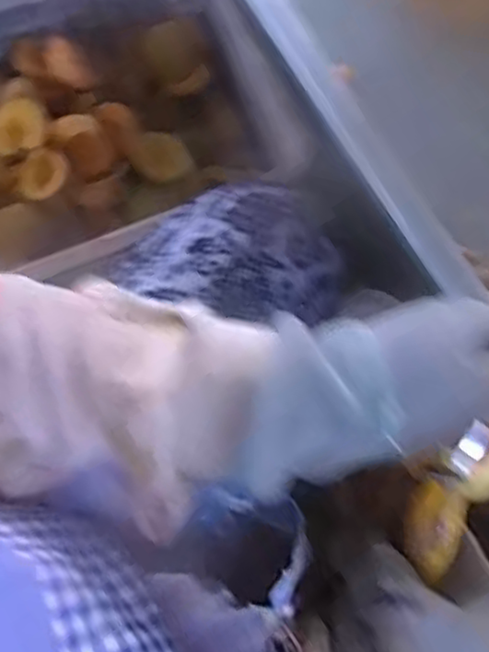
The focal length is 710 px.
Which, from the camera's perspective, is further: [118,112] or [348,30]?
[118,112]

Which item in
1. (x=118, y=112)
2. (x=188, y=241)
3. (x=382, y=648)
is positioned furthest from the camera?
(x=118, y=112)

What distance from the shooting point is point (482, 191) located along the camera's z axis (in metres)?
0.470

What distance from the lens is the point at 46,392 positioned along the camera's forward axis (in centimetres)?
28.0

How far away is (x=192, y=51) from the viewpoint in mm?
850

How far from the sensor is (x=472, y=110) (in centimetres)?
49.6

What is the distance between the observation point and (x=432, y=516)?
0.288 m

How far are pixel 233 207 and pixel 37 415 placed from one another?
26.6 cm

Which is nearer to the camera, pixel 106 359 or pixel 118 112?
pixel 106 359

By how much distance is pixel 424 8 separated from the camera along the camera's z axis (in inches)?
20.71

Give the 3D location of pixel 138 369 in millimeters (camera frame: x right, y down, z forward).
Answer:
(-38, 15, 270)

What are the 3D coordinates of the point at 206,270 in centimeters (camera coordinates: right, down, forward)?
(-2.5, -3.9, 48.7)

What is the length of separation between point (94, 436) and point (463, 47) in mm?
410

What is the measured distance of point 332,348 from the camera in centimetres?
29.0

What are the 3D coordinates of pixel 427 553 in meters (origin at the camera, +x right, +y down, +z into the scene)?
(0.074, 0.090, 0.285)

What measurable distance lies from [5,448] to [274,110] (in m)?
0.468

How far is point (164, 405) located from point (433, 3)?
16.60 inches

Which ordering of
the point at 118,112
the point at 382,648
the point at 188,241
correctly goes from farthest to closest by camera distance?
the point at 118,112 > the point at 188,241 > the point at 382,648

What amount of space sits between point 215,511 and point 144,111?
0.559 m

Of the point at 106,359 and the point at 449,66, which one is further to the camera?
the point at 449,66

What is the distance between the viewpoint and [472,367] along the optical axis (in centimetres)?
27.0

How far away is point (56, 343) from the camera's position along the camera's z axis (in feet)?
0.924

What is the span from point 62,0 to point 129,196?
0.803 feet
